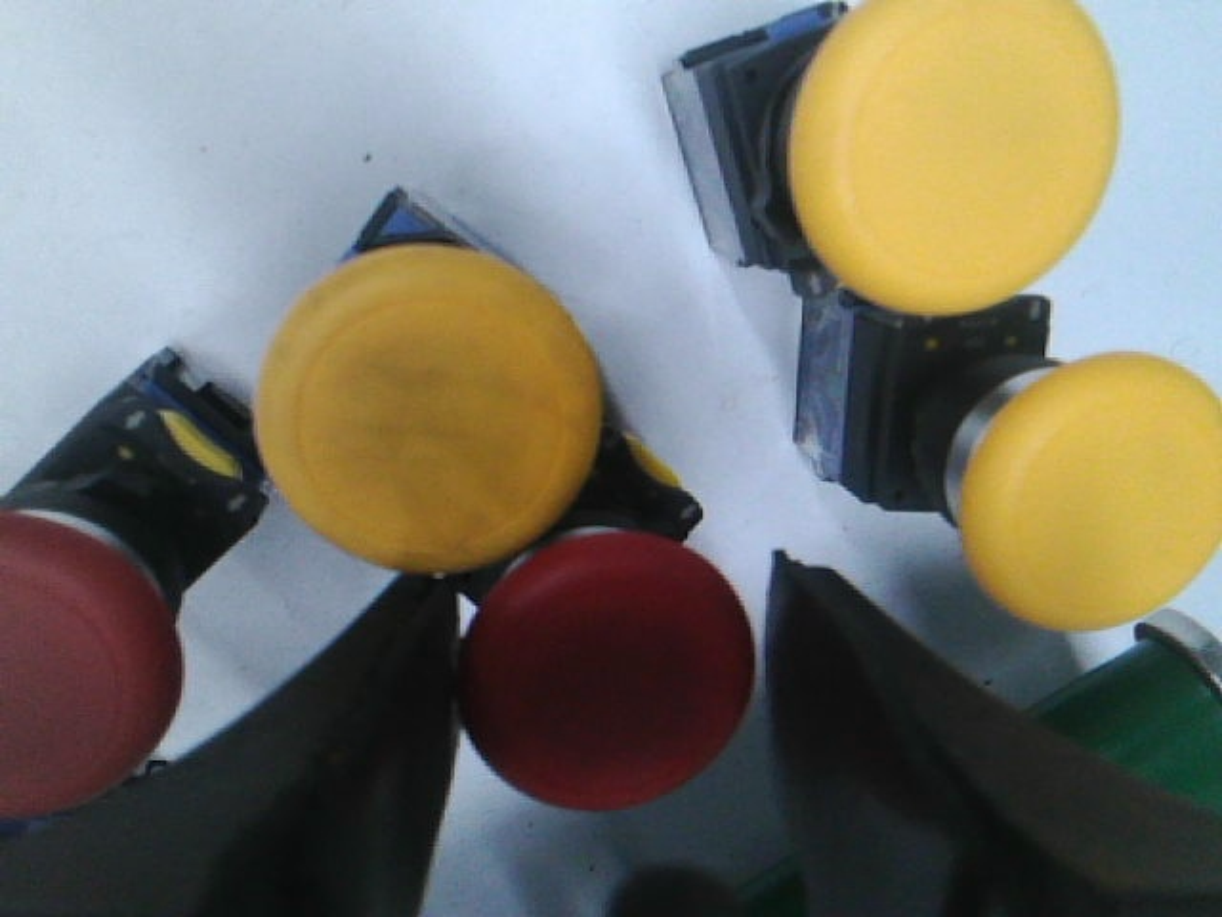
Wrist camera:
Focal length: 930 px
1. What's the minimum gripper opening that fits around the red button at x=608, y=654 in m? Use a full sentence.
The span of the red button at x=608, y=654 from edge to edge is 0.037m.
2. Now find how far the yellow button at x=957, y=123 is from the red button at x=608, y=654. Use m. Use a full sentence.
The segment joining the red button at x=608, y=654 and the yellow button at x=957, y=123 has a length of 0.073m.
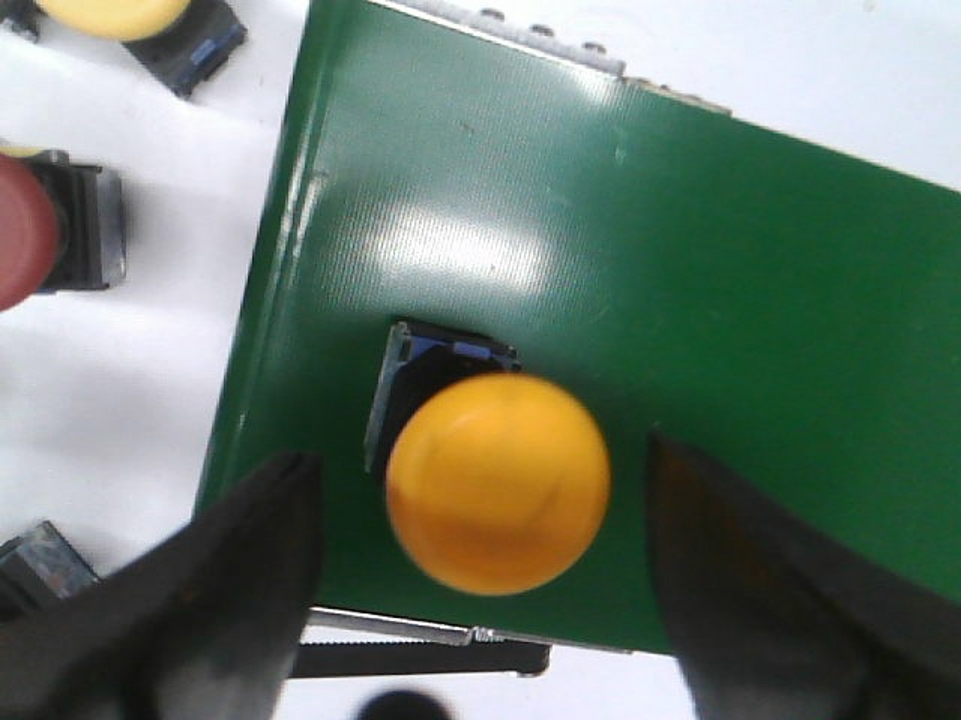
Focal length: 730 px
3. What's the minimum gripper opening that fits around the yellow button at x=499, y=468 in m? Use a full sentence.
The span of the yellow button at x=499, y=468 from edge to edge is 0.044m.
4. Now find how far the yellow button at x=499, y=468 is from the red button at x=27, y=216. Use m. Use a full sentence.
The segment joining the red button at x=27, y=216 and the yellow button at x=499, y=468 has a length of 0.120m.
